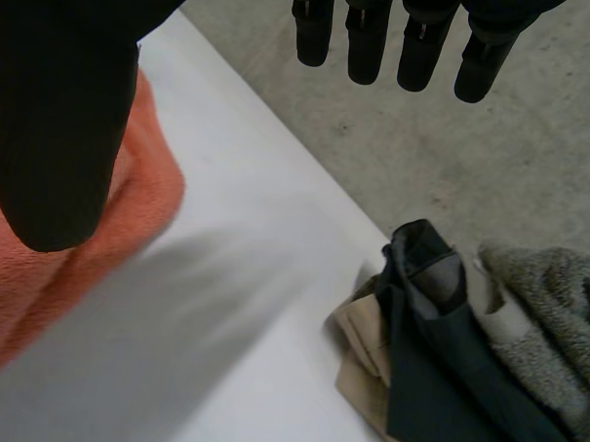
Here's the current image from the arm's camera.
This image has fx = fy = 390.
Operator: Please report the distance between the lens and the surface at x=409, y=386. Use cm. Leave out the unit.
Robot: 25.3
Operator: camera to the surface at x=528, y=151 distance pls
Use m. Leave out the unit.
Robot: 0.591
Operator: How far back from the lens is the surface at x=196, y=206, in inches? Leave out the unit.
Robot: 12.5
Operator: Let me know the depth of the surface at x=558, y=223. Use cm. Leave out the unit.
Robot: 59.8
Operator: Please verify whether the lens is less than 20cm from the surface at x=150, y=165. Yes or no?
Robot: No
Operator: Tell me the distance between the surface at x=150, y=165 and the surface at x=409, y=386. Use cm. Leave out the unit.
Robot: 24.0
